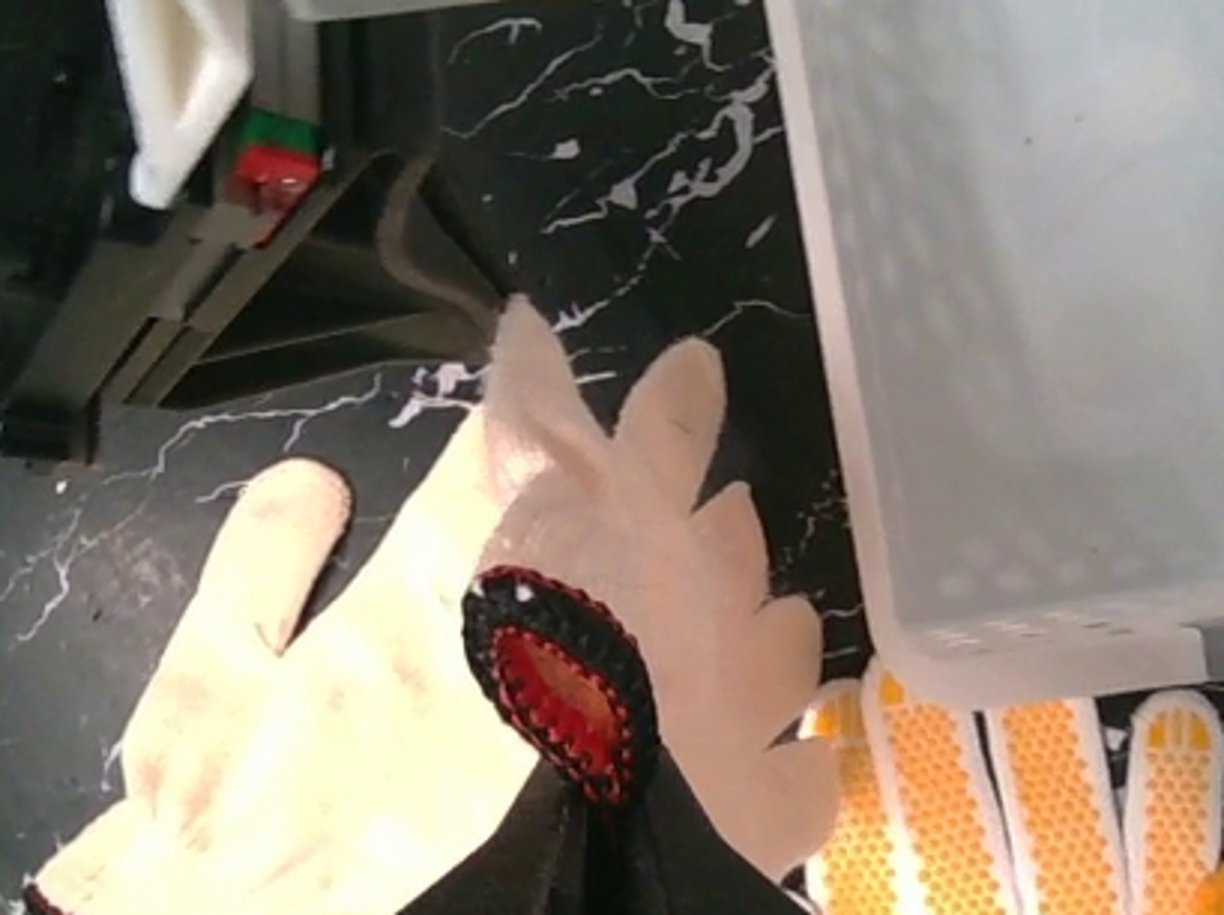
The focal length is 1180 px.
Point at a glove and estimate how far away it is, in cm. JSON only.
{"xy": [980, 853], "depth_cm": 31.0}
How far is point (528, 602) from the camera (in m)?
0.12
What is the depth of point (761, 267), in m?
0.33
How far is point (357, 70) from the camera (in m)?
0.13
